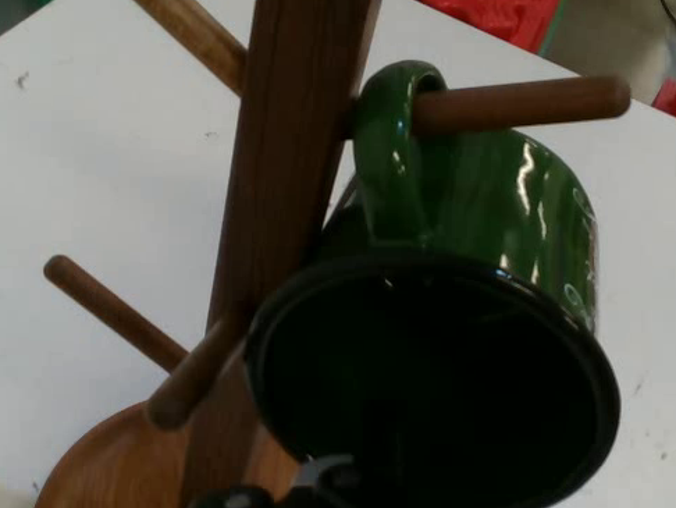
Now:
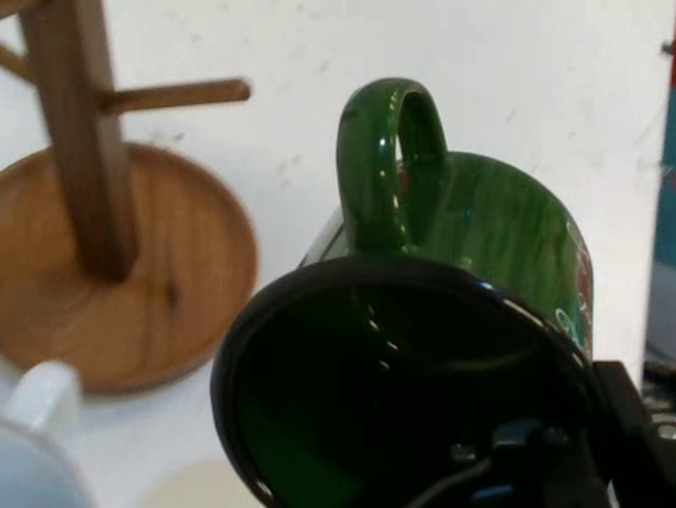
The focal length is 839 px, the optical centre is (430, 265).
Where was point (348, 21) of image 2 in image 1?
hidden
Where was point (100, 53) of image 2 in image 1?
hidden
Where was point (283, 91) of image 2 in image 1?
hidden
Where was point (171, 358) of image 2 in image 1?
out of view
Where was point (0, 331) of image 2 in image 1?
out of view
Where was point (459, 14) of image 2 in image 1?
hidden
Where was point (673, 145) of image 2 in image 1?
out of view
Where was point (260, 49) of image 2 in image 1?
hidden
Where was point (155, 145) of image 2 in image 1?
hidden
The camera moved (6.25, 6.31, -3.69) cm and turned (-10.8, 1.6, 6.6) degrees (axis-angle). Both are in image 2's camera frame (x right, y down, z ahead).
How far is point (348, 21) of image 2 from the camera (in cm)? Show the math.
Same point in image 1: hidden, so can't triangulate
Estimated depth ≈ 59.4 cm
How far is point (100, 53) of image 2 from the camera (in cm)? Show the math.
Same point in image 1: hidden, so can't triangulate
Estimated depth ≈ 31.3 cm
